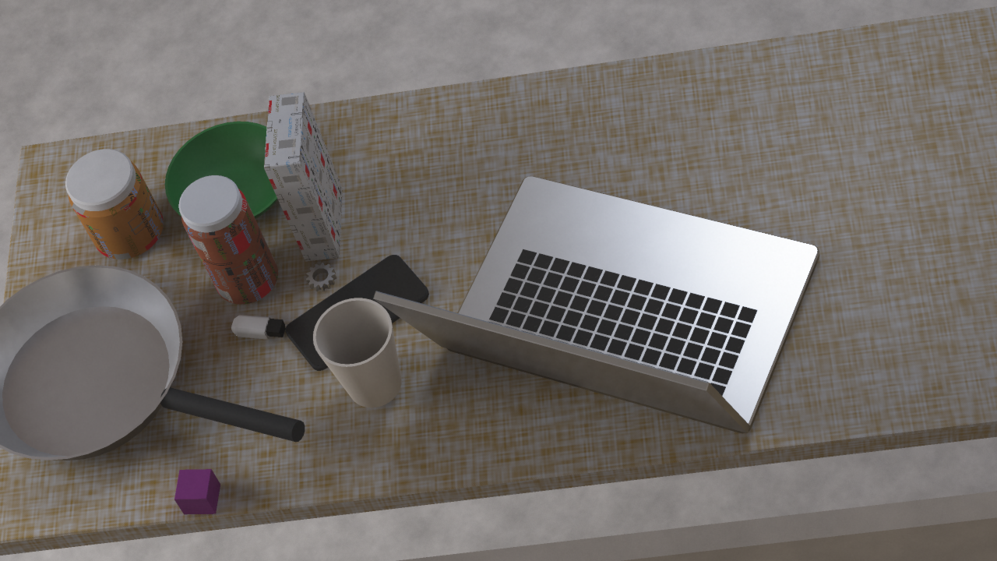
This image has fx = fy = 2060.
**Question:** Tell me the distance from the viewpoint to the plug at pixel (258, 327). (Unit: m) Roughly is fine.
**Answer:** 2.2 m

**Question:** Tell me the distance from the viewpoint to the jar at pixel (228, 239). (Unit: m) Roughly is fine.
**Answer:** 2.1 m

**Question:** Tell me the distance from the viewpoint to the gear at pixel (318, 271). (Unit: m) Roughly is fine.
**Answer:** 2.2 m

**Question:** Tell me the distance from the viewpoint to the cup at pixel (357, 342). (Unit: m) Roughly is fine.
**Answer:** 2.1 m

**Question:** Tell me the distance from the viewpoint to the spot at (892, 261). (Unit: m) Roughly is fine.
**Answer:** 2.1 m

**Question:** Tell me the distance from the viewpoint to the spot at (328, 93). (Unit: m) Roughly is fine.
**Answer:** 3.3 m

